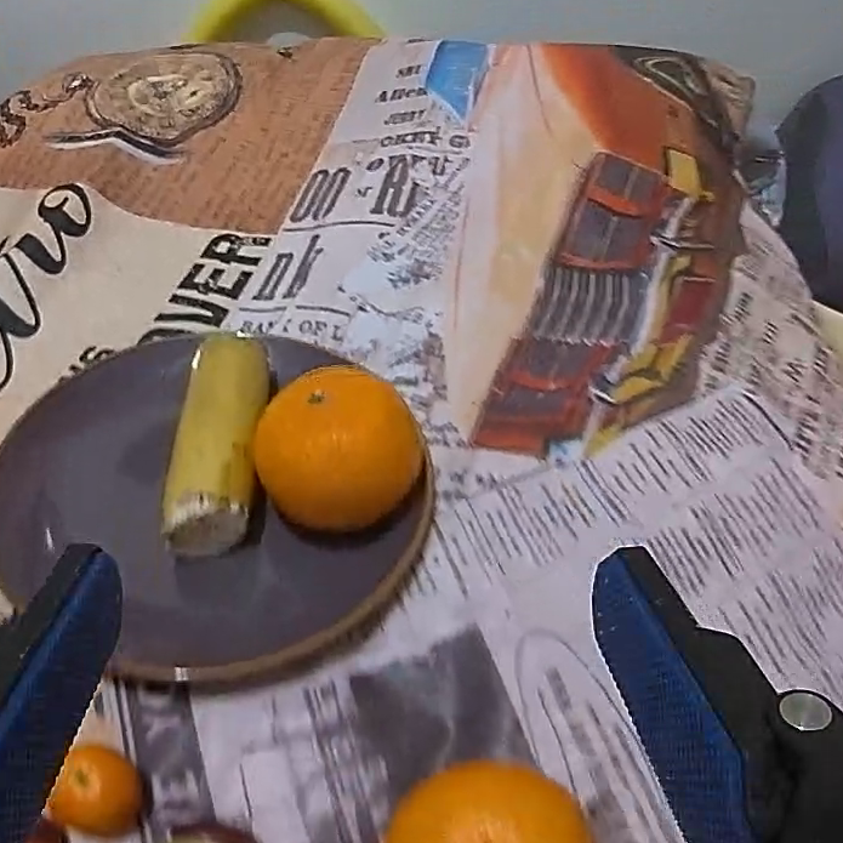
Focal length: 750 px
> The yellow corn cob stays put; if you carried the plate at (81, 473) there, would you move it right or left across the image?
right
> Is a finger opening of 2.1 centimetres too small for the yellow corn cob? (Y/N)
Y
